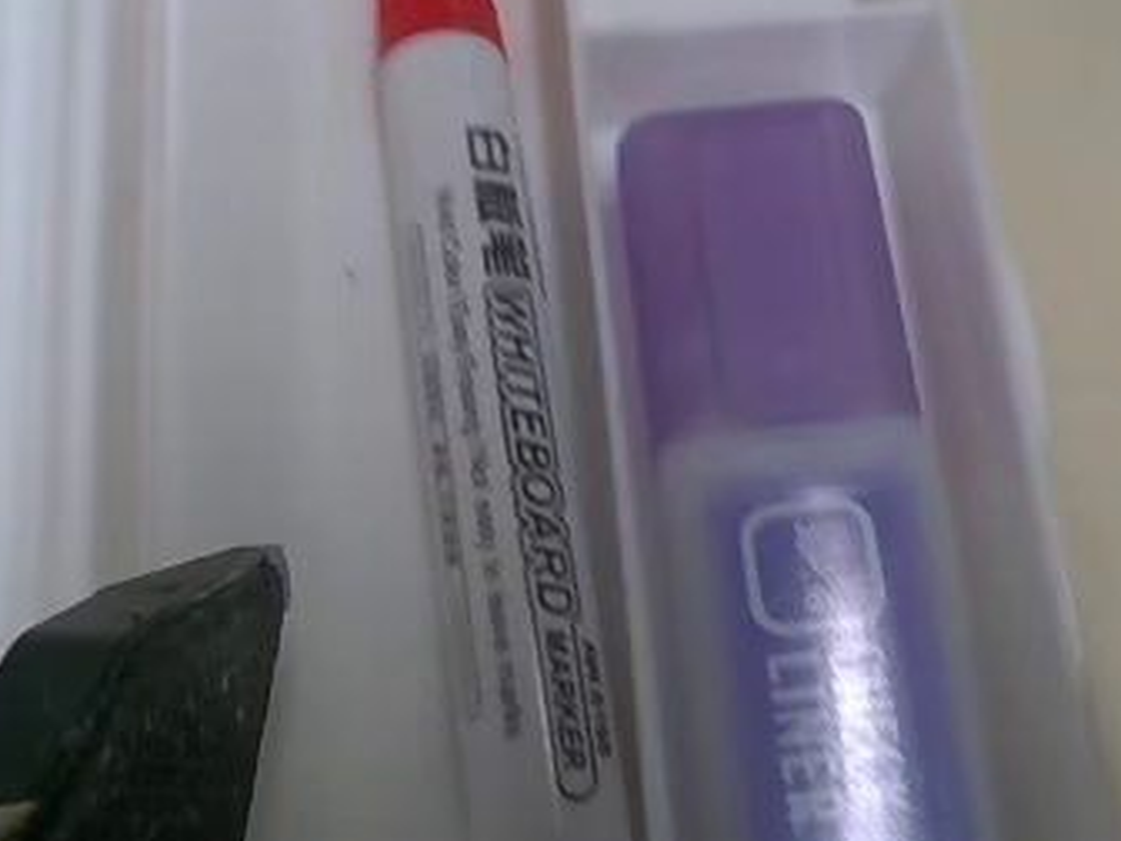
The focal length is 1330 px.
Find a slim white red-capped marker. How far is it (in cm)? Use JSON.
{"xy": [488, 569], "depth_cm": 13.2}
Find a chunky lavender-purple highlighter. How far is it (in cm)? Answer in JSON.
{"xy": [829, 665], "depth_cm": 11.8}
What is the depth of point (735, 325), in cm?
12.9
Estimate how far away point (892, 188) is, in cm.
15.3
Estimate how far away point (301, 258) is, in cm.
15.1
